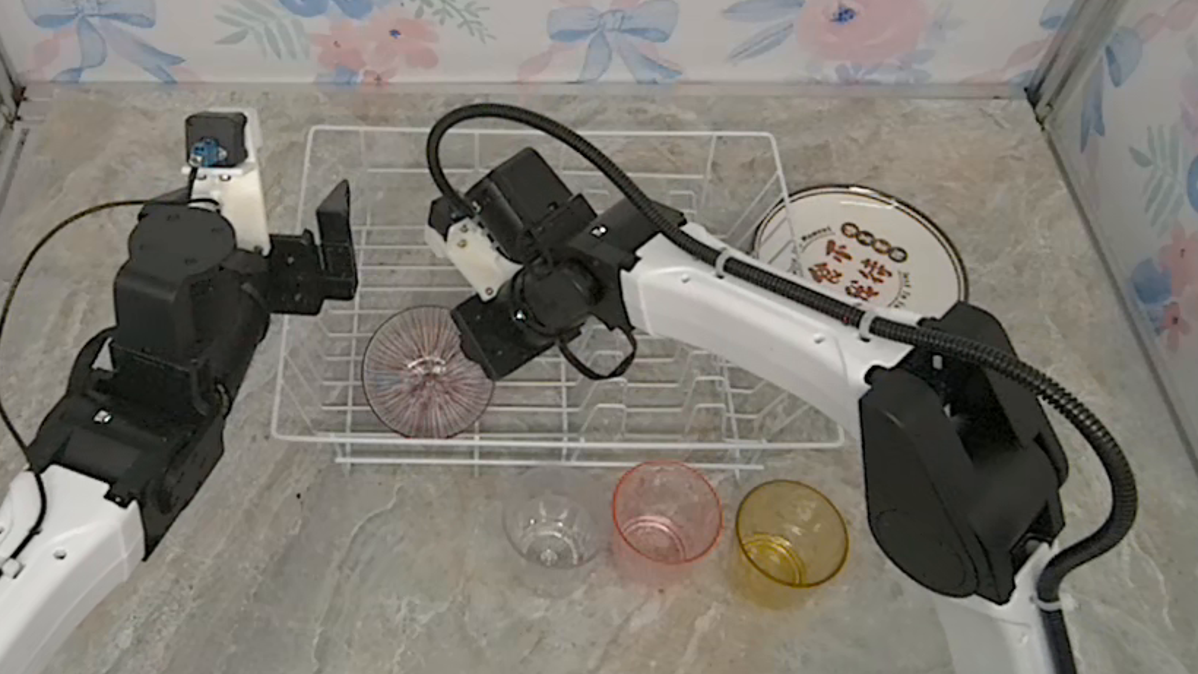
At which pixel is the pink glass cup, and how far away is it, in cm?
(664, 527), 90.6 cm
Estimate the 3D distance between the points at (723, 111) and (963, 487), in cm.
72.1
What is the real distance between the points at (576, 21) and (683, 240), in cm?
57.9
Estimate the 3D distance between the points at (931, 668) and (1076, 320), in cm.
38.4
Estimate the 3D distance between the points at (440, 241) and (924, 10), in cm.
65.0
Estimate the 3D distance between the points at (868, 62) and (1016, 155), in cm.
18.7
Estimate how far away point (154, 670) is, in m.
0.841
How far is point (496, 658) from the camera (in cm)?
84.7
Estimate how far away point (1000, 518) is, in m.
0.549
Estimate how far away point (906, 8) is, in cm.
117.9
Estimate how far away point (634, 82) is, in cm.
126.1
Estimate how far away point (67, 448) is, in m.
0.556
